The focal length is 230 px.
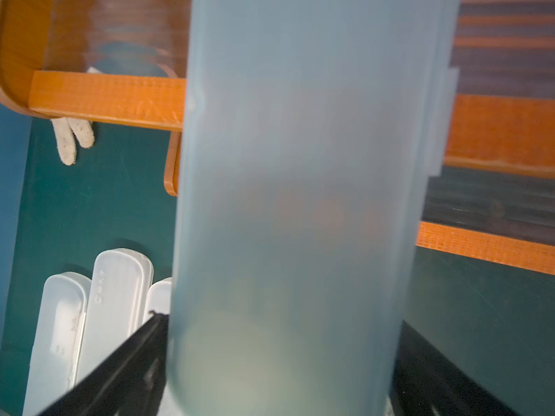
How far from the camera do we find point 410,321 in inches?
8.81

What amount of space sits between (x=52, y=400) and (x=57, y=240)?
0.629ft

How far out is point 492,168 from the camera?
70 millimetres

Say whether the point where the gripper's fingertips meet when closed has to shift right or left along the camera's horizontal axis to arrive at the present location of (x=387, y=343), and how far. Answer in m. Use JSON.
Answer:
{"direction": "right", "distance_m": 0.037}

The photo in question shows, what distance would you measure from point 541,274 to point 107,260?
1.417 ft

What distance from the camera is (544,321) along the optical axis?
203mm

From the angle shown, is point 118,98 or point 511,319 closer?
point 118,98

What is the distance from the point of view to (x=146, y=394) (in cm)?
7.5

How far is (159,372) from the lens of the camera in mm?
79

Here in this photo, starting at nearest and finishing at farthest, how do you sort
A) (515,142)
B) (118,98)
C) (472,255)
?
(515,142) → (118,98) → (472,255)

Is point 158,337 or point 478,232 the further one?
point 478,232

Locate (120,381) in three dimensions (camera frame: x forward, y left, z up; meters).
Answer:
(0.069, 0.047, -0.048)

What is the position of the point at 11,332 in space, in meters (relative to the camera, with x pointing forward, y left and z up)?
(0.333, 0.394, -0.173)

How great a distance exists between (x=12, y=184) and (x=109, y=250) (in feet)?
0.752

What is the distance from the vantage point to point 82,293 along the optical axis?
289 mm

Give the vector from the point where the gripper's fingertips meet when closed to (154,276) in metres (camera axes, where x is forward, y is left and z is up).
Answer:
(0.183, 0.147, -0.029)

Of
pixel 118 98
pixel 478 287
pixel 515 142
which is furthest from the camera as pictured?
pixel 478 287

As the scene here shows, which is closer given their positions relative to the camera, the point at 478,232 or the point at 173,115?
the point at 173,115

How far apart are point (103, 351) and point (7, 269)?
22.7cm

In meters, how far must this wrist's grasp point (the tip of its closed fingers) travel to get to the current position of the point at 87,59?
0.150

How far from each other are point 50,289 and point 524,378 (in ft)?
1.687

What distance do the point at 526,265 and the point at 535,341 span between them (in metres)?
0.070

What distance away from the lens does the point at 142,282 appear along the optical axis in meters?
0.268

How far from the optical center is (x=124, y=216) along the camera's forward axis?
0.954 ft

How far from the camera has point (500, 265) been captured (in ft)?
0.687

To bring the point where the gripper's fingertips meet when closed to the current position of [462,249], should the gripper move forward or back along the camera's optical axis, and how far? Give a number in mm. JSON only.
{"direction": "forward", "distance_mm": 98}

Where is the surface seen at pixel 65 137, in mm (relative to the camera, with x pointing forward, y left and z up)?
(308, 296, 91)
